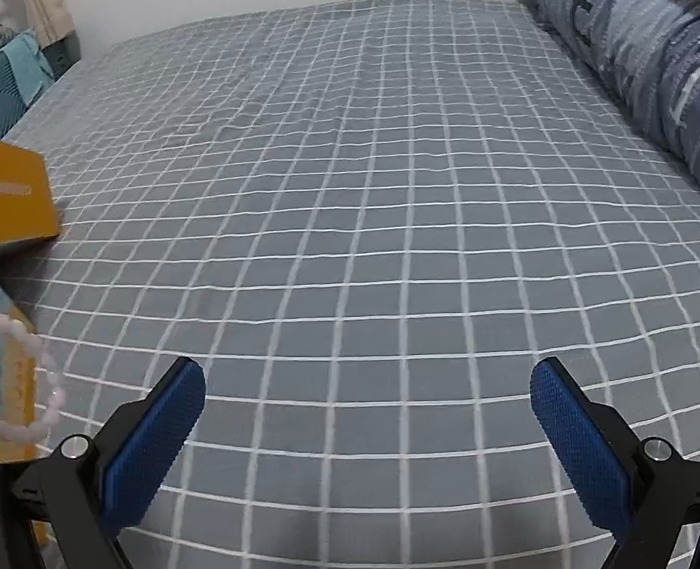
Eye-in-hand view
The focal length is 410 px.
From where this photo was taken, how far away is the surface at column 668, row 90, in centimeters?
It's about 36.6 centimeters away.
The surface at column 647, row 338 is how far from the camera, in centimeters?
It's roughly 25.8 centimeters from the lens.
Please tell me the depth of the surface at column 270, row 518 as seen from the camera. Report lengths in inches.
Somewhere near 8.7 inches.
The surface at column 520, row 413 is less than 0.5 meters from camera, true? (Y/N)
Y.
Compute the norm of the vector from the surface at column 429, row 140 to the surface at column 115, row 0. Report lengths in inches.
Roughly 45.9 inches in a straight line.
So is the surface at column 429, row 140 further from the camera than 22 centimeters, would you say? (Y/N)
Y.
